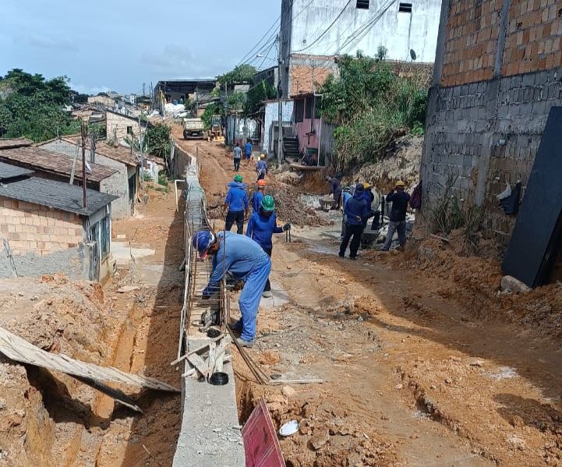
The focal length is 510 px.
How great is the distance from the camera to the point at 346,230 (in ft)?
36.2

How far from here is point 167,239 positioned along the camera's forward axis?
1552 cm

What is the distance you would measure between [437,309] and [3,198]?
27.0 ft

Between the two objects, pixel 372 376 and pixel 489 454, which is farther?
pixel 372 376

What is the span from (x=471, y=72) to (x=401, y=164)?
8.05 metres

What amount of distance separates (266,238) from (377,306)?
202 centimetres

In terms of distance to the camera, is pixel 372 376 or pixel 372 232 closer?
pixel 372 376

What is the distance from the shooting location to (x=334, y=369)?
5.72 m

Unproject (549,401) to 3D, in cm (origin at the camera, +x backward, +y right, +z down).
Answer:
(-447, 237, 148)

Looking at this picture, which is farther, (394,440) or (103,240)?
(103,240)

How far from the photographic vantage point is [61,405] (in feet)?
20.1

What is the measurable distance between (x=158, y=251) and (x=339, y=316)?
7.94m

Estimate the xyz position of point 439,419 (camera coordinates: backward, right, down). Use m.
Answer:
(-4.47, 1.39, 1.64)

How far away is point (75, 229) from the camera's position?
32.9 ft

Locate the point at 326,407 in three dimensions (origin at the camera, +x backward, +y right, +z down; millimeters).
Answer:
(-4613, 411, 1581)

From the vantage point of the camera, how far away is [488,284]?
7.83 metres

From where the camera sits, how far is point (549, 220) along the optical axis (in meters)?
6.89

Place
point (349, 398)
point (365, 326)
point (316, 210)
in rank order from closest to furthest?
point (349, 398)
point (365, 326)
point (316, 210)

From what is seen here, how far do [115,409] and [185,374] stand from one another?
6.72ft

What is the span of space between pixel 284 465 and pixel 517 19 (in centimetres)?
781

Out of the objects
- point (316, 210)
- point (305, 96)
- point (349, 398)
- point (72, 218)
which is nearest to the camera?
point (349, 398)

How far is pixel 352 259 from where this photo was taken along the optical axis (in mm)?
11227

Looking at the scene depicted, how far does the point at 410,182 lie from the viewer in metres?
16.5
